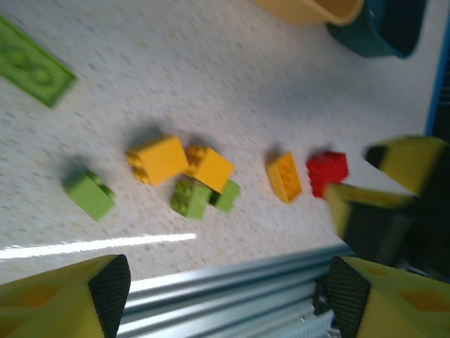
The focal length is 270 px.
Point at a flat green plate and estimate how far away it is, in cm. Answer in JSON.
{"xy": [34, 63], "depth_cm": 18.8}
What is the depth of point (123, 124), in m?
0.239
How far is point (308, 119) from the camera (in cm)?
38.5
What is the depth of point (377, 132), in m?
0.510
